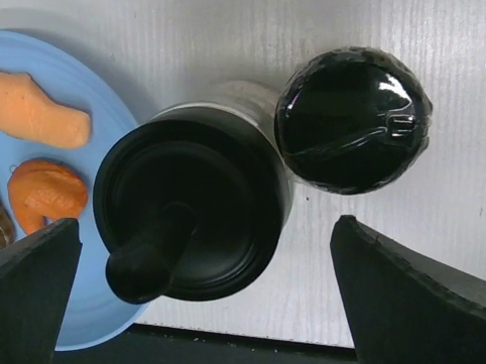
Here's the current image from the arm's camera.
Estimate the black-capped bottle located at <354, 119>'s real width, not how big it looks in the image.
approximately 4.0 centimetres
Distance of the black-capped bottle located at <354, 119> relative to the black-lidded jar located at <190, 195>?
approximately 5.1 centimetres
